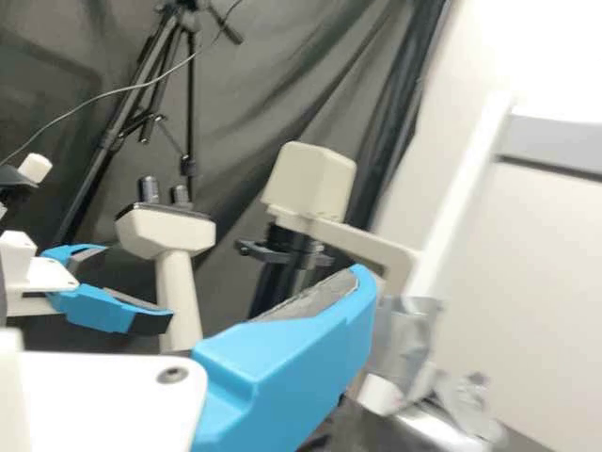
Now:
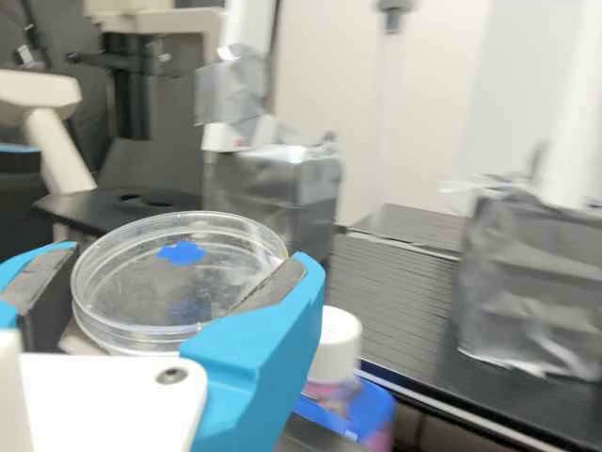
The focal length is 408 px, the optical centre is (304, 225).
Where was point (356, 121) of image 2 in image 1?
[455, 294]
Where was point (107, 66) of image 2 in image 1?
[271, 262]
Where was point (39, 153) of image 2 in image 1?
[169, 315]
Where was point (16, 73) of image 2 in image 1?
[166, 214]
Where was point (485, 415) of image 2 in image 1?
out of view
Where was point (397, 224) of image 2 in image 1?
out of view
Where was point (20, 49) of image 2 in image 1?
[176, 188]
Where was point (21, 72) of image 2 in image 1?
[171, 212]
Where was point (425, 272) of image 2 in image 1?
out of view
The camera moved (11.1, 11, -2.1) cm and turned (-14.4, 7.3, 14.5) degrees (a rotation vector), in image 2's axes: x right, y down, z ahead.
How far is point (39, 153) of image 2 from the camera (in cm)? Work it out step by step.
Same point in image 1: (169, 315)
Lens distortion: small
With the camera's turn undone = (169, 315) rotated by (14.4, -7.3, -14.5) degrees = (129, 252)
Parallax in y = 252 - 153 = 99 px
Pixels from centre = 252 - 225 = 27 px
Depth = (focal length * move down - pixels from centre * move ahead) / parallax = (408 * 11 - 27 * (-2.1)) / 99 = (4488 - (-56.7)) / 99 = 4544.7 / 99 = 45.9 cm
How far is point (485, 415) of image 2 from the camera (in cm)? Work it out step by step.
Same point in image 1: out of view, so can't triangulate
Depth by eye ≈ 24.4 cm
